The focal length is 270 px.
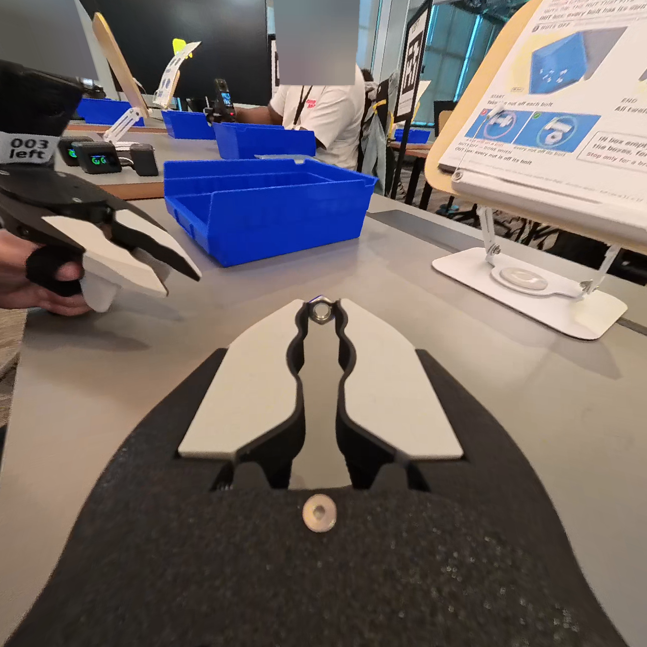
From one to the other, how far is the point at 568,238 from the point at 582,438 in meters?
1.871

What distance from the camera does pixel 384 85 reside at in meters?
1.231

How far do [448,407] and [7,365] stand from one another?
112.0 cm

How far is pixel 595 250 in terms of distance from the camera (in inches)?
57.29

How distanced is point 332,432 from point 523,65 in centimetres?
46.0

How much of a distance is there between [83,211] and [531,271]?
580 millimetres

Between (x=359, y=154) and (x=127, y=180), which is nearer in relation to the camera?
(x=127, y=180)

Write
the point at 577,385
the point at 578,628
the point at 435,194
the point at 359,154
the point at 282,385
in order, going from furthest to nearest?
1. the point at 435,194
2. the point at 359,154
3. the point at 577,385
4. the point at 282,385
5. the point at 578,628

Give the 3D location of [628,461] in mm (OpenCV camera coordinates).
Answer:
(222, 101, 200)

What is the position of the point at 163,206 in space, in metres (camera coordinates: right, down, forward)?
(-0.339, -0.247, 0.578)

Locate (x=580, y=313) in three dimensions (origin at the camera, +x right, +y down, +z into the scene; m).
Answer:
(0.330, -0.013, 0.353)

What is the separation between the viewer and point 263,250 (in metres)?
0.406

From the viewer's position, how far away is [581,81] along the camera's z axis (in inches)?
11.08

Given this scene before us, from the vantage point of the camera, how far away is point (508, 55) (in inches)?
13.16

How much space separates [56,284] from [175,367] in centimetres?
10.7

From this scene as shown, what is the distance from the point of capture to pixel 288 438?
7.0cm

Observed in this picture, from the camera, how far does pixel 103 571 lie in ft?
0.139

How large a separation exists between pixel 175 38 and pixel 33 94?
13.214ft

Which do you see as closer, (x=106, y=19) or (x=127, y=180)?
(x=127, y=180)

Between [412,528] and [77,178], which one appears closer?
[412,528]

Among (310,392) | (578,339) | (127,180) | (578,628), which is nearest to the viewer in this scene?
(578,628)

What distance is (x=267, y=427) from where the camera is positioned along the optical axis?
0.068 m

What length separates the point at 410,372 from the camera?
0.085 metres
